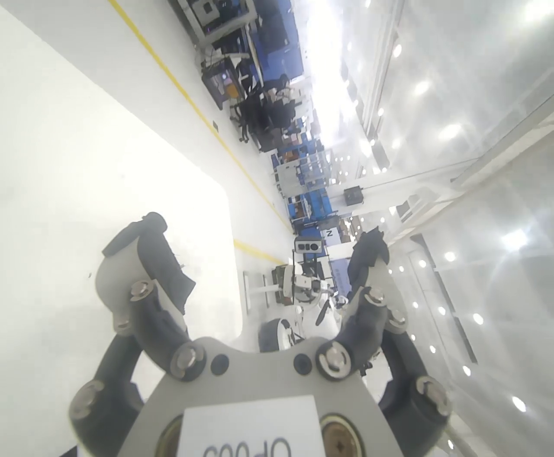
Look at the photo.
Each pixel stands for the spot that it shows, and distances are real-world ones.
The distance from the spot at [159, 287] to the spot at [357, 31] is 708 centimeters.
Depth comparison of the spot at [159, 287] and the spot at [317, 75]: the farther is the spot at [317, 75].
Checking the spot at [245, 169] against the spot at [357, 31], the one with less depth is the spot at [245, 169].
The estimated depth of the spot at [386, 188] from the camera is 545 centimeters.
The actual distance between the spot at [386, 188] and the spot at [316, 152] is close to 225 centimeters.
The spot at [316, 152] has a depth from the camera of 591 centimeters.
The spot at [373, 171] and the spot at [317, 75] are 330 centimeters apart.
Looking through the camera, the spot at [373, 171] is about 632 centimeters away.
